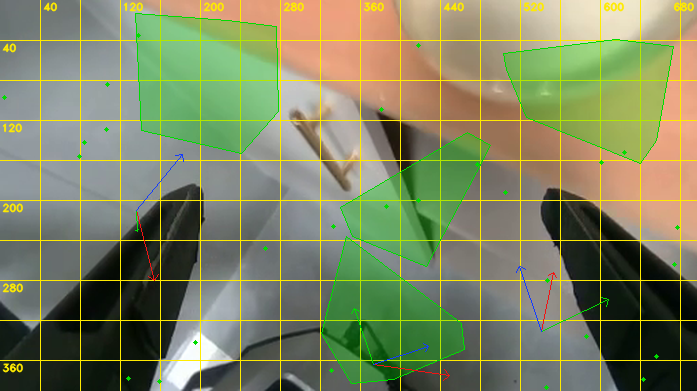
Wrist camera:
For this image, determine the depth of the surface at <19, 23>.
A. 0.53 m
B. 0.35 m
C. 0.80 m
A
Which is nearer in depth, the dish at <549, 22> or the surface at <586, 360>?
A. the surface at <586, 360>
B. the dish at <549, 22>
B
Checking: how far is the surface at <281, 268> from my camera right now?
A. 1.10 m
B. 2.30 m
A
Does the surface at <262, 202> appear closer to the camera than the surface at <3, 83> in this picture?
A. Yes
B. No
B
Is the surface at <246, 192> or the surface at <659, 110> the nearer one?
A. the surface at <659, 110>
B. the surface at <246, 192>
A
